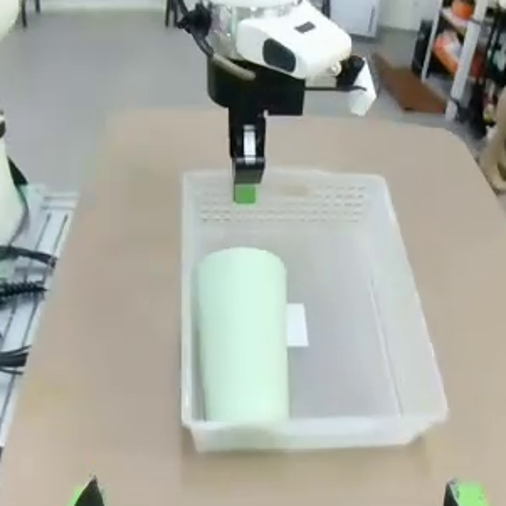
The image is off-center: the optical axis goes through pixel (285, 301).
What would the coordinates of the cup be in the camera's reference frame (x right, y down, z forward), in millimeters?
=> (-34, 17, 489)
